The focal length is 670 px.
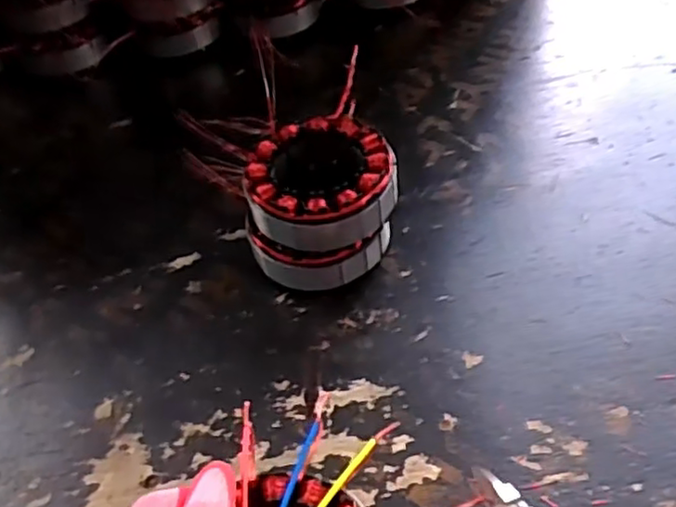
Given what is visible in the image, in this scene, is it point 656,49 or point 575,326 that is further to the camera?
point 656,49

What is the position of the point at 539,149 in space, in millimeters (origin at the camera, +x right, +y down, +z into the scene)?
(146, -76, 481)

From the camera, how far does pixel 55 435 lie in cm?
37.6

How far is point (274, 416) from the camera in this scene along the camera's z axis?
1.199 feet

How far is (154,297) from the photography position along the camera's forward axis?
429mm

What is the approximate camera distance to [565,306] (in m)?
0.39

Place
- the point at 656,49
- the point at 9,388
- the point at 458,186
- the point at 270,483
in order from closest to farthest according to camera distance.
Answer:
the point at 270,483, the point at 9,388, the point at 458,186, the point at 656,49

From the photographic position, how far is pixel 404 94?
1.768ft

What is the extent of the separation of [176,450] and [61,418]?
74 millimetres

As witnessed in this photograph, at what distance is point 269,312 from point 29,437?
150 millimetres

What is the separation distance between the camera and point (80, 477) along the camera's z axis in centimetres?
35.6

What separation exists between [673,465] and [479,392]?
0.10 m

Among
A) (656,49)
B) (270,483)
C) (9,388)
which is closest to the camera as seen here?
(270,483)

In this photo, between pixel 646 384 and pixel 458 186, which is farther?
pixel 458 186

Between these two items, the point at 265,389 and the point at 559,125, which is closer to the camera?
the point at 265,389

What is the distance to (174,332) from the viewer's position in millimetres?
410

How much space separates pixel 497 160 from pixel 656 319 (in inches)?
6.43

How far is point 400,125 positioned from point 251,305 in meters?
0.19

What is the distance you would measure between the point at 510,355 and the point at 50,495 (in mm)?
256

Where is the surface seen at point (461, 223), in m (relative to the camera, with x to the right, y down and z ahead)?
(0.083, -0.020, 0.446)

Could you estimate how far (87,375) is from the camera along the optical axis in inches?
15.60

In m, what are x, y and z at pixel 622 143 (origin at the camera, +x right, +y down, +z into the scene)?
(0.203, -0.079, 0.473)

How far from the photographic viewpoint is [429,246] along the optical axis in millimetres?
437
